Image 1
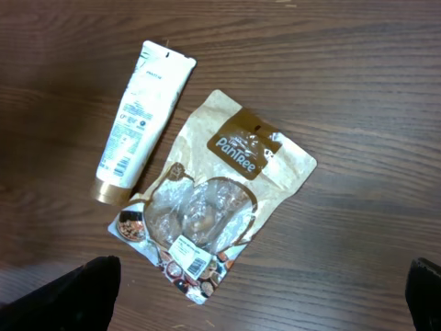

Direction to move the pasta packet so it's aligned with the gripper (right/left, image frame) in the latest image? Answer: Right.
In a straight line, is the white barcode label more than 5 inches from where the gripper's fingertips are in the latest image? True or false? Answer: True.
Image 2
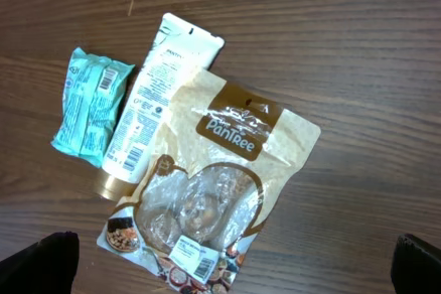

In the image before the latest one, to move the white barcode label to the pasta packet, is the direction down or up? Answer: Up.
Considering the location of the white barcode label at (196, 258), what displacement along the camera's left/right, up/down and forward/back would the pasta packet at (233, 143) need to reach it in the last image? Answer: Left 1.5 inches, down 4.7 inches, forward 0.2 inches.
